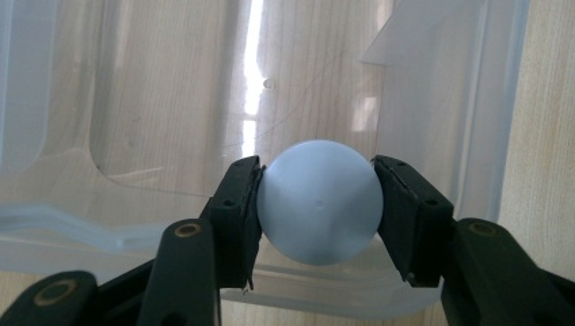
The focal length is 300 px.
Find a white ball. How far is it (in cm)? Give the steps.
Location: (320, 193)
Edges: (320, 140), (320, 264)
Size in pixels = 264 - 140 = 124 px
Real size ≈ 3.6 cm
Distance = focal length × real size / size in pixels = 300 × 3.6 / 124 = 8.7 cm
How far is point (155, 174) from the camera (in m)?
0.183
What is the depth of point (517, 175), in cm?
17.6
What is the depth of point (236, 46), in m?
0.177
